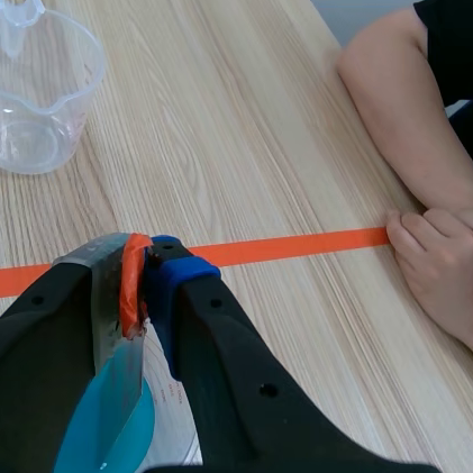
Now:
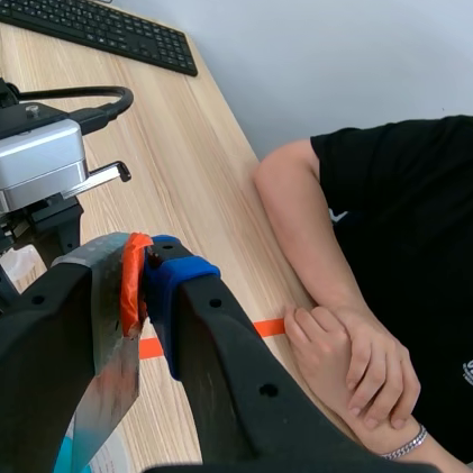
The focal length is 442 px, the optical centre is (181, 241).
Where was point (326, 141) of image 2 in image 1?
[437, 1]
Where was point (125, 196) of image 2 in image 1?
[183, 83]
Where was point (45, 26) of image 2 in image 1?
out of view
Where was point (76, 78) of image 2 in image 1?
out of view
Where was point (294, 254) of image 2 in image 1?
[396, 151]
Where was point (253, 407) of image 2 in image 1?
on the gripper
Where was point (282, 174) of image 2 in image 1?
[378, 53]
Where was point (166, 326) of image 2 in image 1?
on the gripper
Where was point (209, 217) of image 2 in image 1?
[286, 109]
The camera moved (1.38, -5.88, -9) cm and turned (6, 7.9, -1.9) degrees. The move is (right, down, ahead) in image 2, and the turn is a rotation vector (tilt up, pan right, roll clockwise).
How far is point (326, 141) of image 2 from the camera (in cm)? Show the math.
Match in image 1: (437, 1)
Lens distortion: too large to triangulate
Estimated depth ≈ 63.9 cm
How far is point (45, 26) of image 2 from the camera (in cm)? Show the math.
Match in image 1: out of view, so can't triangulate
Estimated depth ≈ 65.6 cm
